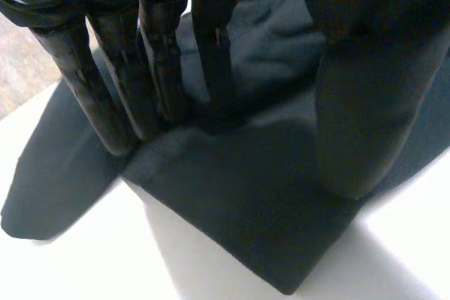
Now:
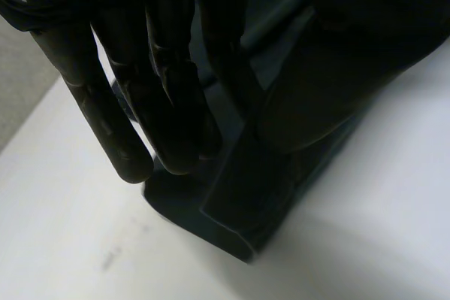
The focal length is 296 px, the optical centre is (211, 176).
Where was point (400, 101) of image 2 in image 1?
out of view
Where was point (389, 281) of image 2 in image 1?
out of view
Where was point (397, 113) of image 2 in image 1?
out of view
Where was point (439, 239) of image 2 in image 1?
out of view
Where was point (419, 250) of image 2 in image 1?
out of view
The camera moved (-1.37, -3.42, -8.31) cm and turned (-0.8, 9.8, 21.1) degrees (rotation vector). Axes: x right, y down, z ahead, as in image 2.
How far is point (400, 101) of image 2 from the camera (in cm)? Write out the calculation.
Match in image 1: out of view, so can't triangulate
Depth by eye ≈ 22.0 cm
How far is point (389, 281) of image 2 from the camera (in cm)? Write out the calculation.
Match in image 1: out of view, so can't triangulate
Depth by eye ≈ 17.4 cm
